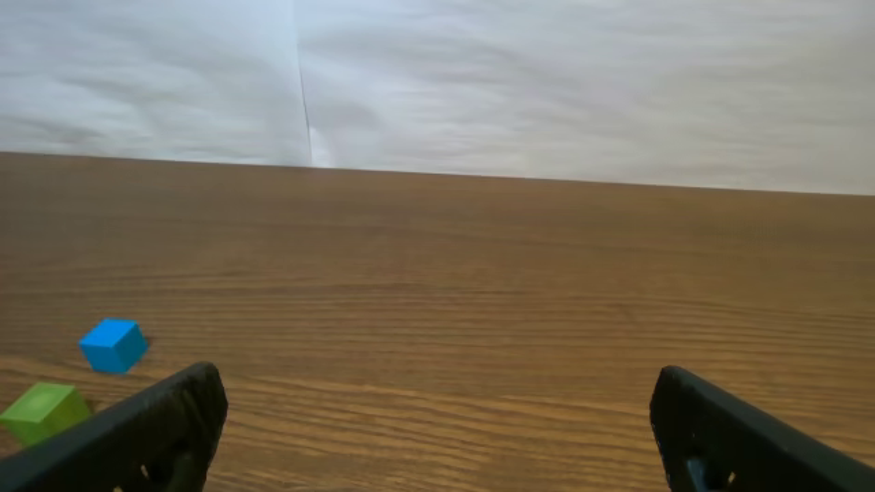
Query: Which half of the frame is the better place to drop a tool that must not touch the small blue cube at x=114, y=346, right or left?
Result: right
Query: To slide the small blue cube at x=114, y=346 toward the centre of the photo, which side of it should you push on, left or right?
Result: left
